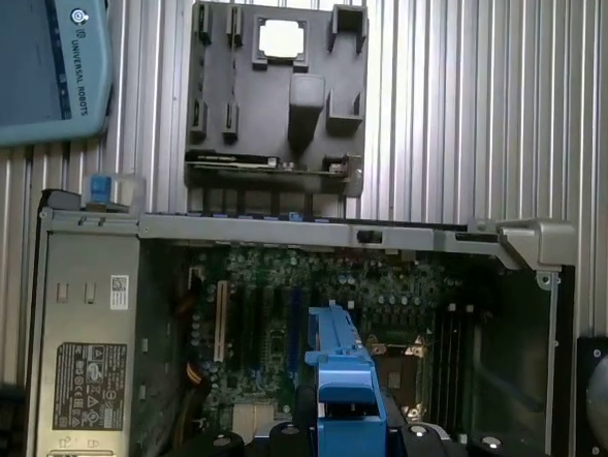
### How far does the camera sit from the surface at column 37, row 96?
438 millimeters.

### Tell me how far into the scene the surface at column 510, row 117 sits, measured from the camera.
494 millimeters.

### What's the z-distance of the surface at column 9, row 437 from the camera?
423 millimeters.

### Q: distance between the surface at column 402, row 320 and the surface at column 37, row 96?
464 millimeters.

### So is the surface at column 391, row 133 further from the camera than 300 millimeters, would you say? Write 1 for yes and 0 for no.
1

